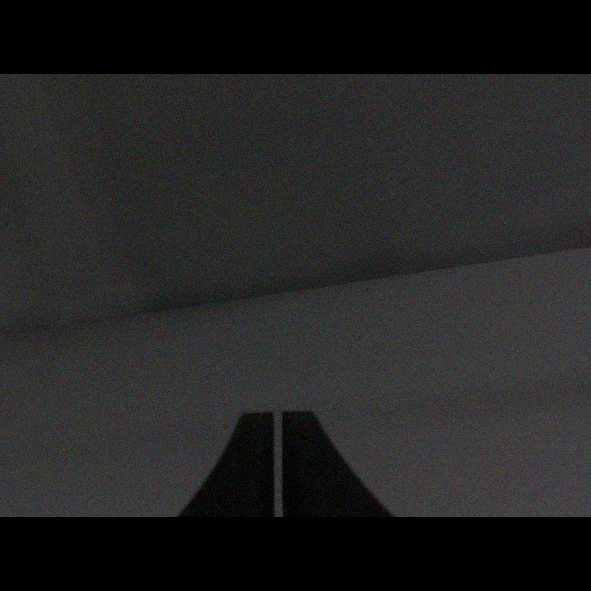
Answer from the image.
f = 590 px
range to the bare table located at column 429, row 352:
47.0 centimetres
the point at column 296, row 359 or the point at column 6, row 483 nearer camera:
The point at column 6, row 483
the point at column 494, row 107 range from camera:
53.9 centimetres
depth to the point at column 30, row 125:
54.6 centimetres
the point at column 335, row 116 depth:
54.4 centimetres
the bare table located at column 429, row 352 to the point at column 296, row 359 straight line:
10.8 centimetres
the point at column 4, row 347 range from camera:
60.6 centimetres
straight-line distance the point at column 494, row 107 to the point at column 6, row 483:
50.5 centimetres
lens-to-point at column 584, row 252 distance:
57.4 centimetres
